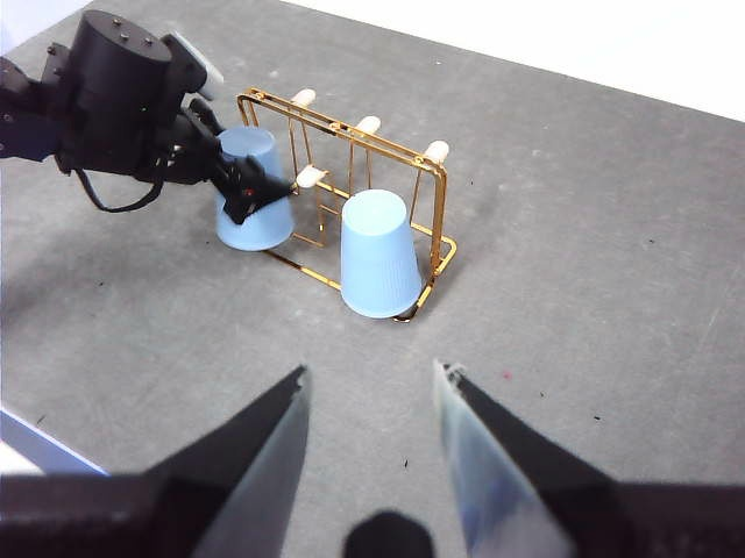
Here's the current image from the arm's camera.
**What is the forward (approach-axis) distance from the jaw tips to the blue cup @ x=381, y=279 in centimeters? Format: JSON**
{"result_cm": 32.8}

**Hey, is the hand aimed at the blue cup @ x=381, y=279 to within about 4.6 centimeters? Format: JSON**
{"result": false}

